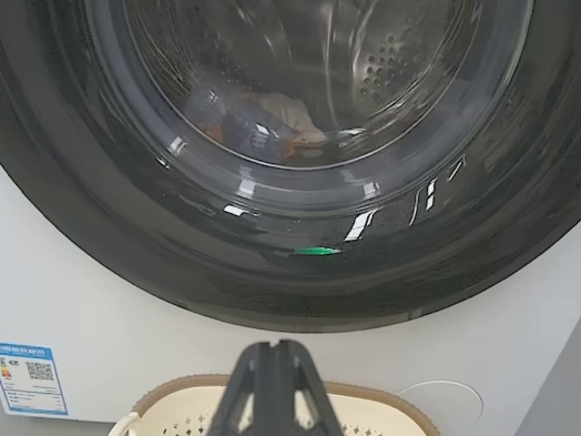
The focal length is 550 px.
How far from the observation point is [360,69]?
39.3 cm

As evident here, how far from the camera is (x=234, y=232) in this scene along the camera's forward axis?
1.354 ft

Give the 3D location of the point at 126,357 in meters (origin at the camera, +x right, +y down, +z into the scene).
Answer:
(-0.159, 0.136, 0.513)

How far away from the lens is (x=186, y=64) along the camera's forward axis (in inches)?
15.60

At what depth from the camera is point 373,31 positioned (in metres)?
0.378

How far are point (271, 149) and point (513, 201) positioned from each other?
183 mm

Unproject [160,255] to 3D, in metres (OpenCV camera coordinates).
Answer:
(-0.100, 0.030, 0.411)

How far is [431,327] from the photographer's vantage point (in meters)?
0.487

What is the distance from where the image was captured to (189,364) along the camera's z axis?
0.515 meters

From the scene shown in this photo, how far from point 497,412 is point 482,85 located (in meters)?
0.349

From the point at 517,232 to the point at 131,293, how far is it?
31.9 centimetres

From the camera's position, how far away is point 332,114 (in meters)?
0.413

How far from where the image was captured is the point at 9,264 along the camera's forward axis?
17.93 inches

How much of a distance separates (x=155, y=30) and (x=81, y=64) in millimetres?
56

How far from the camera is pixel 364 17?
1.228 feet

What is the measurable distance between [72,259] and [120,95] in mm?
148

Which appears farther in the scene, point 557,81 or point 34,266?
point 34,266

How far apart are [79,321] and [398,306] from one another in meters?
0.289

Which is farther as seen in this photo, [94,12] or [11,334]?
[11,334]

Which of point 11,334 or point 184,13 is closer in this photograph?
point 184,13

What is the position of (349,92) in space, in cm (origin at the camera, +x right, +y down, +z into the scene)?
(4.3, -9.1, 40.2)
